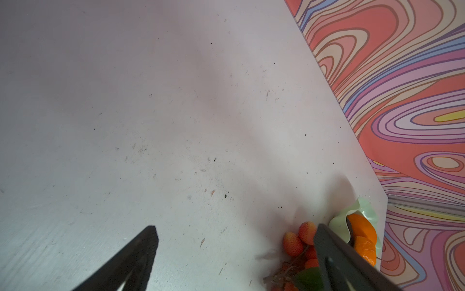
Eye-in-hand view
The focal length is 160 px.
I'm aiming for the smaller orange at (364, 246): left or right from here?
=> The smaller orange at (364, 246) lies to the gripper's right.
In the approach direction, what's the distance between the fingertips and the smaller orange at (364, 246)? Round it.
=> Along the gripper's pointing direction, the smaller orange at (364, 246) lies ahead of the fingertips by 0.16 m.
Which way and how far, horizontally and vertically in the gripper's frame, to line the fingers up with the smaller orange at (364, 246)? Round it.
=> In gripper coordinates, pointing the fingers straight at the smaller orange at (364, 246) calls for a shift of 0.29 m to the right and 0.26 m down.
